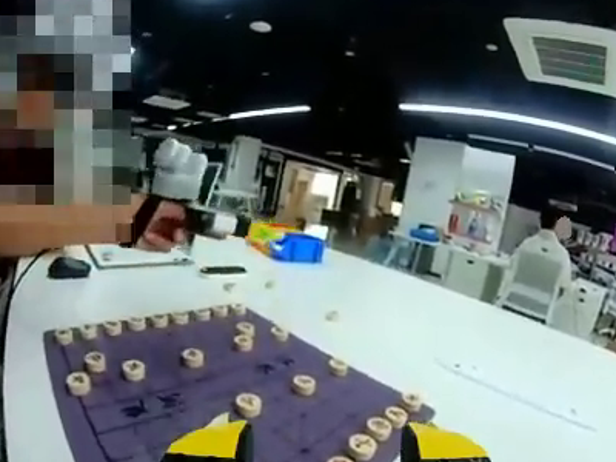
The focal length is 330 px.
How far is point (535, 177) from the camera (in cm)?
457.0
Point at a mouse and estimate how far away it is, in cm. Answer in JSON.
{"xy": [63, 268], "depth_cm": 49.3}
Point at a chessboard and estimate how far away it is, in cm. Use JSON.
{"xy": [316, 442], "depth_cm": 28.5}
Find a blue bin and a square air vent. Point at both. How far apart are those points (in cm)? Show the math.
Blue bin: at (296, 248), depth ≈ 102.5 cm
Square air vent: at (562, 65), depth ≈ 154.3 cm
Difference in the image plane ≈ 238.6 cm
Depth difference = 154.3 − 102.5 = 51.8 cm
Straight-line distance = √(difference in the image plane² + depth difference²) = √(238.6² + 51.8²) = 244.2 cm
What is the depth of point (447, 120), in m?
4.350
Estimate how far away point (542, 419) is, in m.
0.363
